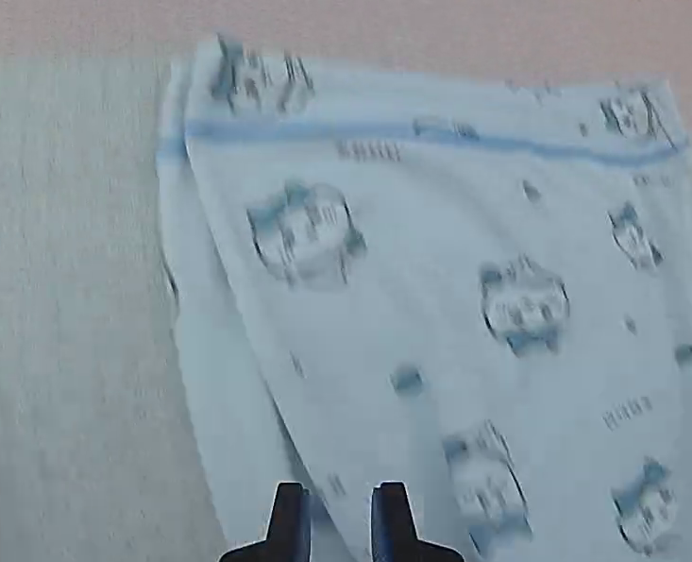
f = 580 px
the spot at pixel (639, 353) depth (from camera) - 242 mm
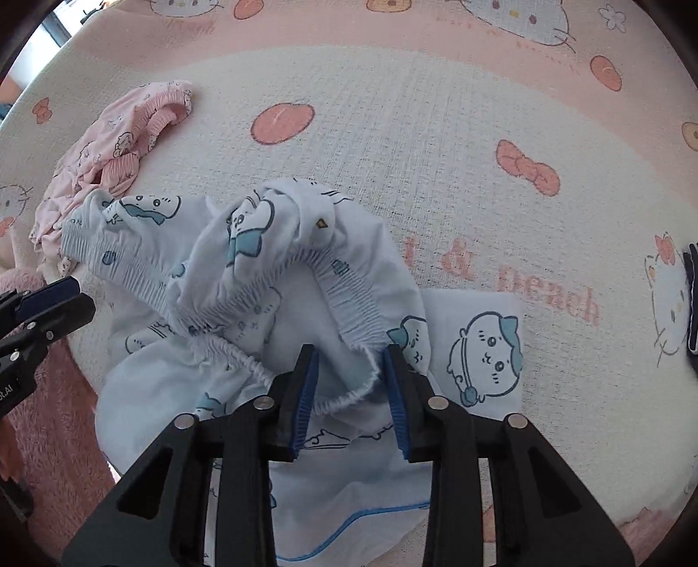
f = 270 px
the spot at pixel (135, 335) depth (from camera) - 114 mm
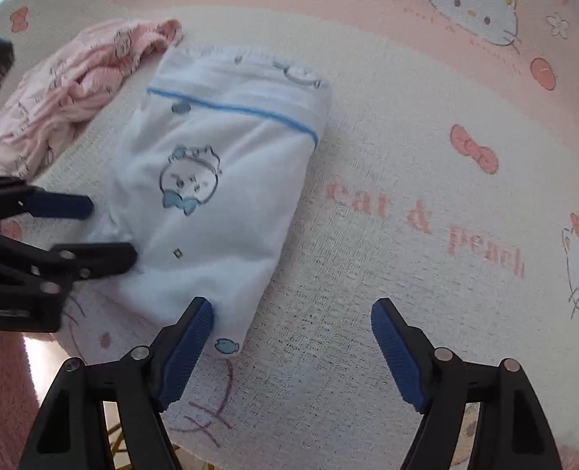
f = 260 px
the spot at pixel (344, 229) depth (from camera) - 166 mm
